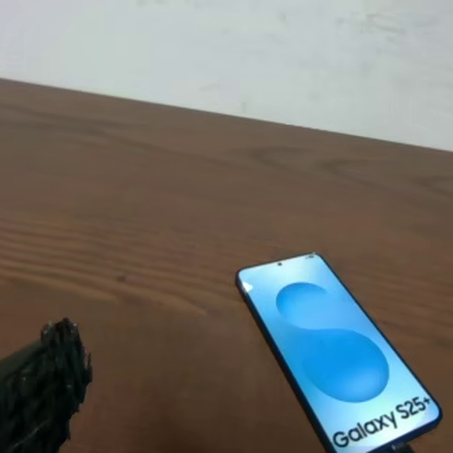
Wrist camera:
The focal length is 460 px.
the phone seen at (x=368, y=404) ahead of fingertips along the gripper's axis ... 0.12 meters
the phone left-right offset from the gripper axis ... Right: 0.05 meters
